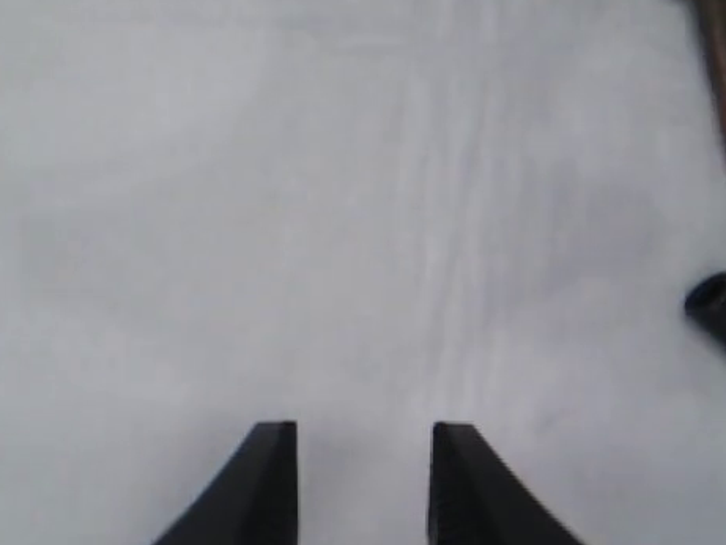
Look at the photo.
How far does the camera sit from the spot at pixel (251, 446)? Don't use digits.
one hundred five millimetres
Estimate the camera's range to the spot at pixel (525, 523). Don't use digits.
eighty-seven millimetres
Depth to the spot at pixel (459, 498), please. Don't use digits.
ninety-six millimetres
